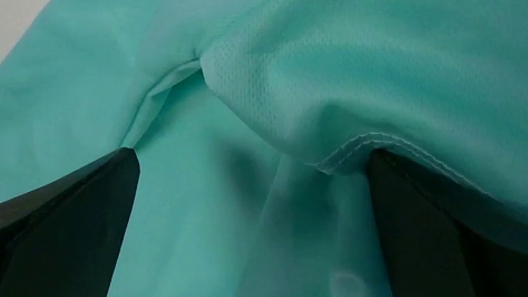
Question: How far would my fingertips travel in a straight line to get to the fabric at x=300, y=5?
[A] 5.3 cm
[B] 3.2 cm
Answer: A

